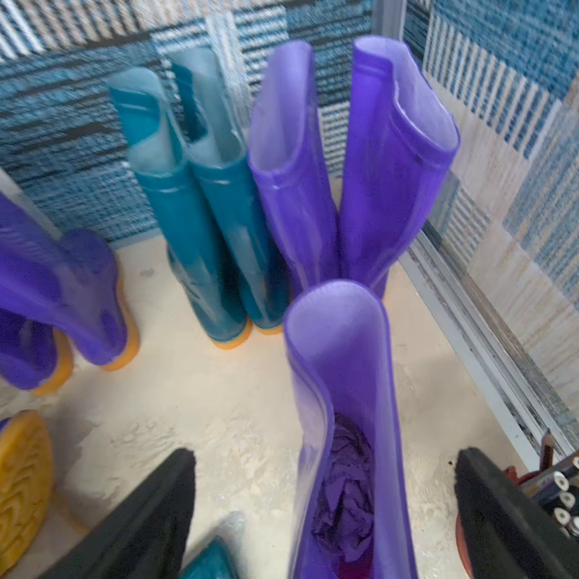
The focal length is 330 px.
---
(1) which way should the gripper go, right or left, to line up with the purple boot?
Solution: Right
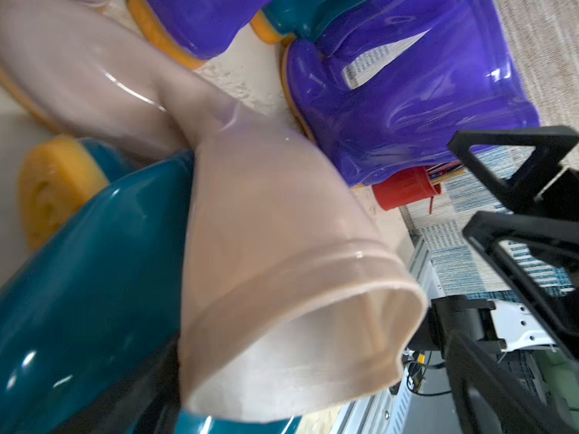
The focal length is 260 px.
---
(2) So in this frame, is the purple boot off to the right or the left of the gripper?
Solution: Right
